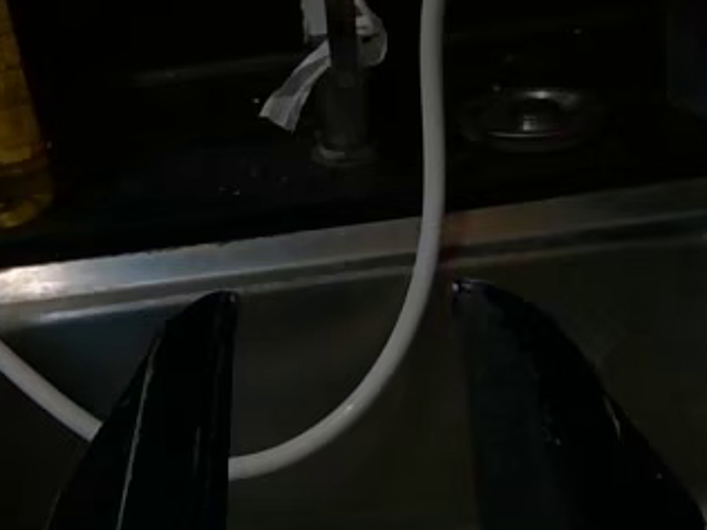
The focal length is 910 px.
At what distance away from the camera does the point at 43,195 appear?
0.464 meters

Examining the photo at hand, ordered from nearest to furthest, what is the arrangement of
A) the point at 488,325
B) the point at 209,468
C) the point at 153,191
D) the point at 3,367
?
the point at 209,468
the point at 488,325
the point at 3,367
the point at 153,191

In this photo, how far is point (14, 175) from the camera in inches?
17.90

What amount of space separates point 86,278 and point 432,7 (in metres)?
0.205

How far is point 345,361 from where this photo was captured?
0.448 meters

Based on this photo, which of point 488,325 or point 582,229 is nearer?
point 488,325

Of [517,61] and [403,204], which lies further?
[517,61]

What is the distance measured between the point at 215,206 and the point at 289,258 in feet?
0.175

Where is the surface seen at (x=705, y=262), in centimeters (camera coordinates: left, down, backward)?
(-15.8, -0.2, -42.9)

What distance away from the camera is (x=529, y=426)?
8.6 centimetres

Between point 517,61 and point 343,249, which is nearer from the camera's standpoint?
point 343,249

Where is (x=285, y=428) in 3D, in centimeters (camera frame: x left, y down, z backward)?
(3.6, 8.1, -46.1)

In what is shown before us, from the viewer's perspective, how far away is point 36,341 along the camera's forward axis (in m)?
0.428

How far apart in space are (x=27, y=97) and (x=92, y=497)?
41.1 centimetres

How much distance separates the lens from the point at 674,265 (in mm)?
429

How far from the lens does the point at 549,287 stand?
0.432 meters

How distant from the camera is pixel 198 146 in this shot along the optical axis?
50.9cm

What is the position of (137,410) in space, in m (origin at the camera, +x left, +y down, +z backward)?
(0.020, 0.013, -0.083)

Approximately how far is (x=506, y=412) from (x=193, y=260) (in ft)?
1.152

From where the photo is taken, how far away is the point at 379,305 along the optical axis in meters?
0.436

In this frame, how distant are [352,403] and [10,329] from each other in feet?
0.546

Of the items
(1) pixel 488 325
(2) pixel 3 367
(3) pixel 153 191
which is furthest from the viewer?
(3) pixel 153 191
